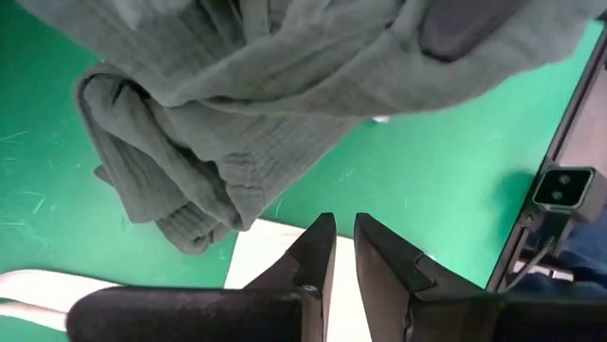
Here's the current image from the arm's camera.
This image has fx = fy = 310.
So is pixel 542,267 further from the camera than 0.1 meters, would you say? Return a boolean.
true
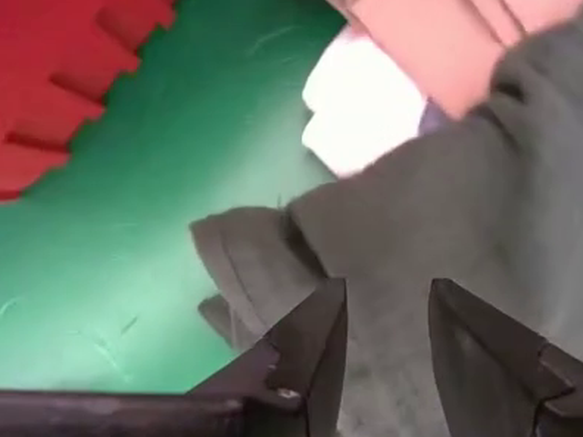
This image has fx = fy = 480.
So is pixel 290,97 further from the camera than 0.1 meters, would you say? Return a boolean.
true
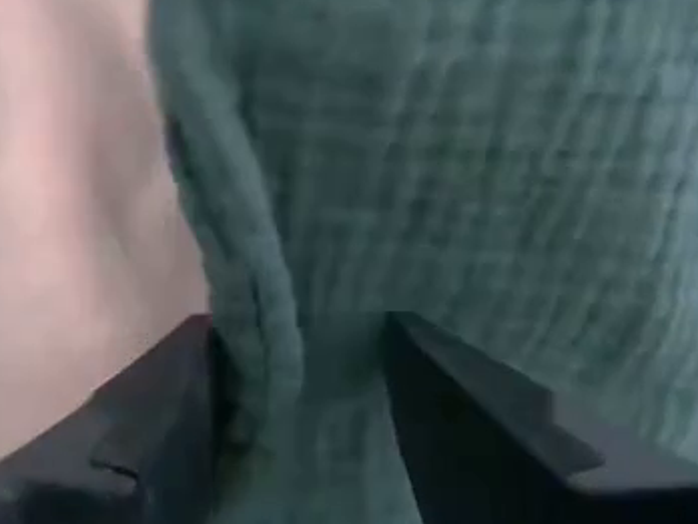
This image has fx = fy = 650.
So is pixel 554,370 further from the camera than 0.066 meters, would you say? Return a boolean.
true
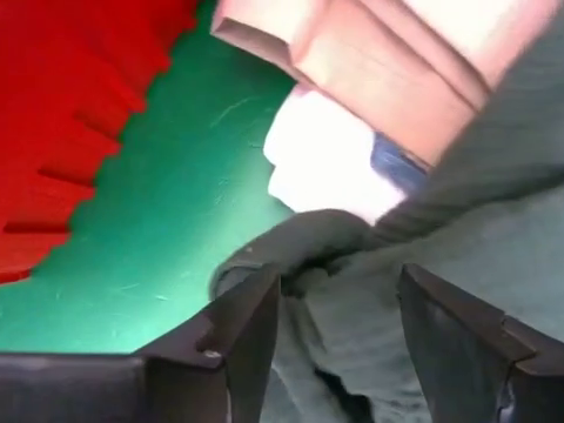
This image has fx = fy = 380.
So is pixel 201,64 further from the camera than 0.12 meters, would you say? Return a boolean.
true
